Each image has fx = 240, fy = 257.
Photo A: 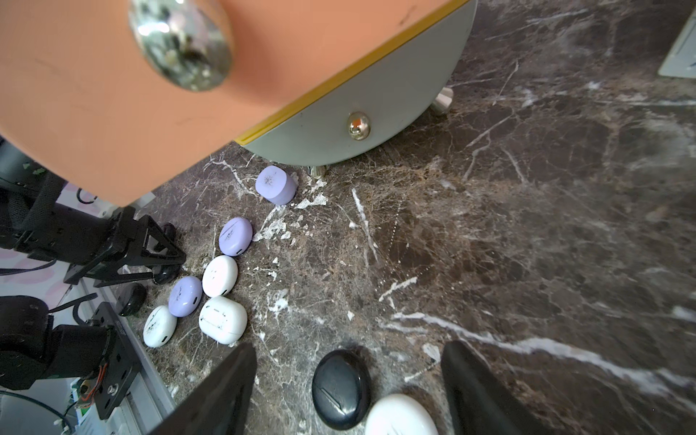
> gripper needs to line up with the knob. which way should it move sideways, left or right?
left
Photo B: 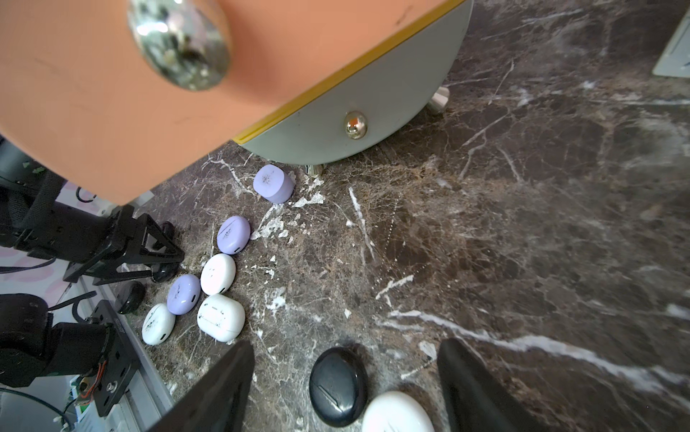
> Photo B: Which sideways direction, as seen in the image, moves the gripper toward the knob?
left
